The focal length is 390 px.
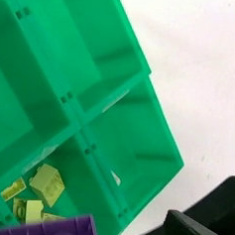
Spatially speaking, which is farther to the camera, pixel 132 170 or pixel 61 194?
pixel 132 170

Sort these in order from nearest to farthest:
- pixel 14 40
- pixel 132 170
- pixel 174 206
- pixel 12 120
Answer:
pixel 14 40, pixel 12 120, pixel 132 170, pixel 174 206

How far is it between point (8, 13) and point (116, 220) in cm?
25.0

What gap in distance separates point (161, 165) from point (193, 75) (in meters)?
0.19

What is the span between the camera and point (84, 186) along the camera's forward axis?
447 mm

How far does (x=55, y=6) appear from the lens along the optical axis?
18.74 inches

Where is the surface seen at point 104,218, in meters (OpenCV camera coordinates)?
(-0.015, 0.121, 0.457)

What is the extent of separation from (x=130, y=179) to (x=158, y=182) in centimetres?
4.1

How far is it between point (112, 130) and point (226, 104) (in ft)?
0.90

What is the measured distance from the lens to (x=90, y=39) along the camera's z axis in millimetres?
490

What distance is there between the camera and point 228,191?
210 millimetres

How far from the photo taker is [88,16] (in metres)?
0.47

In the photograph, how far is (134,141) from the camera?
54.8 centimetres

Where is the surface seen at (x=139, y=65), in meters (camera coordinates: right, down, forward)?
(0.024, -0.058, 0.461)

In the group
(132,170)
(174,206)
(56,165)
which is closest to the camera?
(56,165)

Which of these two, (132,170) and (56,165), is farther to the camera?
(132,170)

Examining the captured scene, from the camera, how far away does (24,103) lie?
0.43 metres

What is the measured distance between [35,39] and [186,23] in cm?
34.0

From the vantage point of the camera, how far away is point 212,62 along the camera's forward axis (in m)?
0.70

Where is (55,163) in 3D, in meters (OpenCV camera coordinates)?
(-0.075, 0.055, 0.462)

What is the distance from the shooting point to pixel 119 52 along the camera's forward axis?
0.47 m

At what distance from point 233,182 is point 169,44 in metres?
0.43
